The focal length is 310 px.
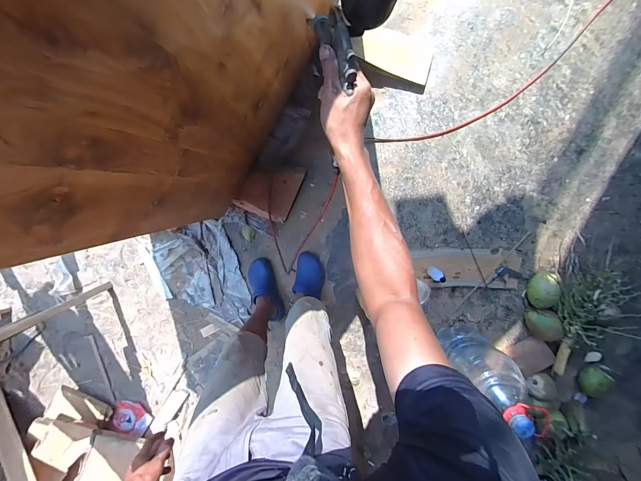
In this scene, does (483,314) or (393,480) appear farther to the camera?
(483,314)

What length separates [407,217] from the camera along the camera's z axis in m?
1.21

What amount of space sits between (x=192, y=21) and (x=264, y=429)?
29.00 inches

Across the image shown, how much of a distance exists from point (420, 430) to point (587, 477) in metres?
1.53

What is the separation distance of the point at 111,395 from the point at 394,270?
159.2 cm

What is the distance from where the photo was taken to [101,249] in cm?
130.8

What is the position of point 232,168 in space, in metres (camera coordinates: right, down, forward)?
(-0.302, -0.246, 1.047)

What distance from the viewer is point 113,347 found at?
1.39 metres

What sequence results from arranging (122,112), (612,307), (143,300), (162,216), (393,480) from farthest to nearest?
(143,300) → (612,307) → (162,216) → (122,112) → (393,480)

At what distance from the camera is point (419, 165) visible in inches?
45.95

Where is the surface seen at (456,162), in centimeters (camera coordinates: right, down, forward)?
(52.2, -30.1, 117.1)

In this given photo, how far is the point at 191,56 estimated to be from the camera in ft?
1.74

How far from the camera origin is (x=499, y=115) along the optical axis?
45.00 inches

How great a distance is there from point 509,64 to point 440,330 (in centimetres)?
105.0

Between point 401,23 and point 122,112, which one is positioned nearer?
point 122,112

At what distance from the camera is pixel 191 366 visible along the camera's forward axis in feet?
4.59

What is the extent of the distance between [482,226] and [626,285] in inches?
20.30

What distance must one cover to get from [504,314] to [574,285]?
0.26m

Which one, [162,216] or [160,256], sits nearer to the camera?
[162,216]

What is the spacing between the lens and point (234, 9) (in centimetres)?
56.9

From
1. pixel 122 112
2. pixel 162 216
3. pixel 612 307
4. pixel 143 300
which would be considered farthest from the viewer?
pixel 143 300

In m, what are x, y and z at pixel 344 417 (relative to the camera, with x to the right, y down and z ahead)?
(0.051, 0.370, 0.638)

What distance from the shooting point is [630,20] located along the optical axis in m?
1.12
